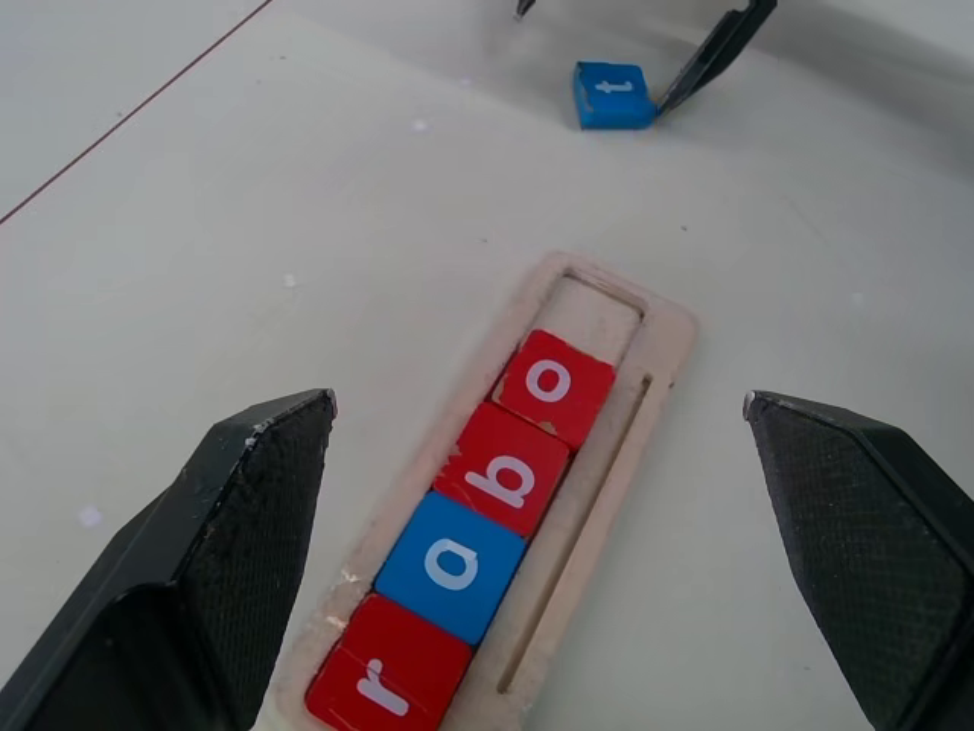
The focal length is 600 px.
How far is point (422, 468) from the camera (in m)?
0.172
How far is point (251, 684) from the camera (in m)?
0.071
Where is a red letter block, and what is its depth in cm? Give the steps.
Location: (553, 384)
Edge pixels: (508, 364), (599, 410)
Size in pixels = sqrt((599 - 508)**2 + (410 - 364)**2) = 102 px
Physical size ~ 3.1 cm
Distance from the camera = focal length * physical size / size in pixels = 600 * 3.1 / 102 = 18.2 cm
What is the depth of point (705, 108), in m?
0.259
